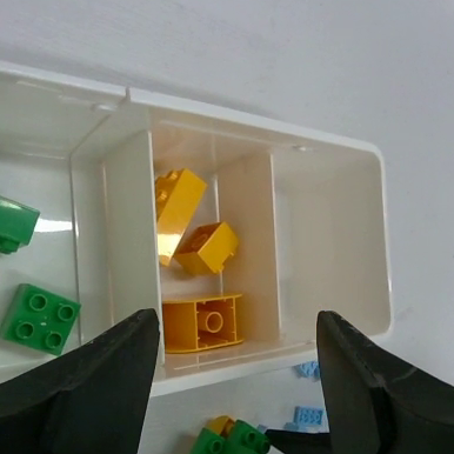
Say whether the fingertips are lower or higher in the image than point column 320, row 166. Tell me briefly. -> The fingertips are lower in the image.
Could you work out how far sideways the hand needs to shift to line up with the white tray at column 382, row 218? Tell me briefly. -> Just about 9.5 cm to the right.
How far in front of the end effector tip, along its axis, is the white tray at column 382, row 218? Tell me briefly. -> The white tray at column 382, row 218: 16.0 cm.
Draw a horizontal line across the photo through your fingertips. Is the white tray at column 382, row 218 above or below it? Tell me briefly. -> In the photo, the white tray at column 382, row 218 is above the fingertips.
